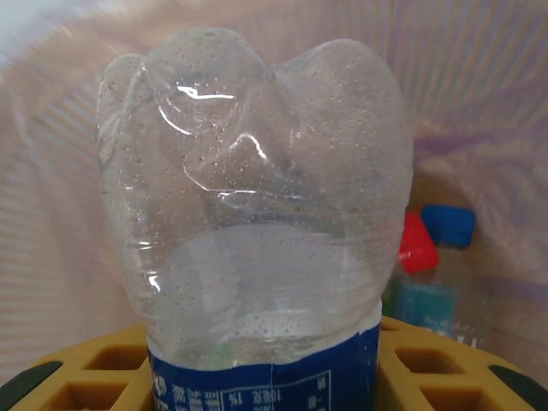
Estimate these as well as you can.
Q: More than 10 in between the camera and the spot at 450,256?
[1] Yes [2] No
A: 2
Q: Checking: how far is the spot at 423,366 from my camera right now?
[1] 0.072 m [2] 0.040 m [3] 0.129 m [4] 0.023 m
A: 1
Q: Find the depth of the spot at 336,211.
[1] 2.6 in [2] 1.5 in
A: 1
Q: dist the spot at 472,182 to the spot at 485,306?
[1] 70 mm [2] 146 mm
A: 1
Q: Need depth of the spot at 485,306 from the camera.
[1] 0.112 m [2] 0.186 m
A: 2
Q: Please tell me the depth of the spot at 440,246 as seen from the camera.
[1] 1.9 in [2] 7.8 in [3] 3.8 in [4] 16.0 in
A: 2
